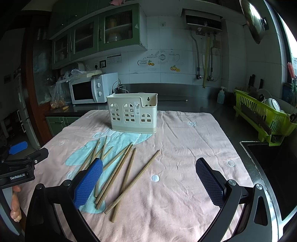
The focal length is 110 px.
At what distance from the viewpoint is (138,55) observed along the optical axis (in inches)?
39.75

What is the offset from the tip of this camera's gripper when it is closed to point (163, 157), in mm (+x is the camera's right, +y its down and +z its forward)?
(45, 53, 193)

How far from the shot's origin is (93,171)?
8.5 centimetres

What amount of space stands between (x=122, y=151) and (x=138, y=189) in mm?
141

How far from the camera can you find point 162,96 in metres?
1.092

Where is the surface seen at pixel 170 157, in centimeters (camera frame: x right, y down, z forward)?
(6.5, 9.0, 32.1)

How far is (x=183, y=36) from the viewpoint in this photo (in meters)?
0.830

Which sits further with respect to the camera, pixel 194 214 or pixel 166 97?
pixel 166 97

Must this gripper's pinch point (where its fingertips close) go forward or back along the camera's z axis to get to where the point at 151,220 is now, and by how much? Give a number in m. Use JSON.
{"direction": "forward", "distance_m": 0.033}

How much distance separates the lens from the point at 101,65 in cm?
110.3

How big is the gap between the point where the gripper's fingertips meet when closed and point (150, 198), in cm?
14.1

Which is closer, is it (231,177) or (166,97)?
(231,177)

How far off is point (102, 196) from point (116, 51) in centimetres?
116.5

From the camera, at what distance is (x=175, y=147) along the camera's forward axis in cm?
36.2

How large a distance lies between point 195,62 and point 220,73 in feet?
0.927

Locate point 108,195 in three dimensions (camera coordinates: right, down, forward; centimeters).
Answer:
(-8.9, 15.5, 21.4)

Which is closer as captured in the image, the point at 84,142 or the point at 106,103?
the point at 84,142

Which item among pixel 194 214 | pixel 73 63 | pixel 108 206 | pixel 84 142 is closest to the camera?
pixel 194 214

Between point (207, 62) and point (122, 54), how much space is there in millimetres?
886

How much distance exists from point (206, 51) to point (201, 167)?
116.7 cm

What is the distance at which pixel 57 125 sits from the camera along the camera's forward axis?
0.919 metres

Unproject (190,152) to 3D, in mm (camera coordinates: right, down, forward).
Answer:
(132, 81, 331)

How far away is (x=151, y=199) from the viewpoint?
0.682 ft

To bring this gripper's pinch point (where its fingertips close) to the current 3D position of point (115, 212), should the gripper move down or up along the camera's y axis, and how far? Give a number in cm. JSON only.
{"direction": "down", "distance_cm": 13.1}

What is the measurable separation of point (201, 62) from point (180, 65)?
0.742 feet

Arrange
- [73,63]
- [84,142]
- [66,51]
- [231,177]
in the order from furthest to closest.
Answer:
[73,63] > [66,51] > [84,142] > [231,177]

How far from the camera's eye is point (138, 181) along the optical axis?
0.252 m
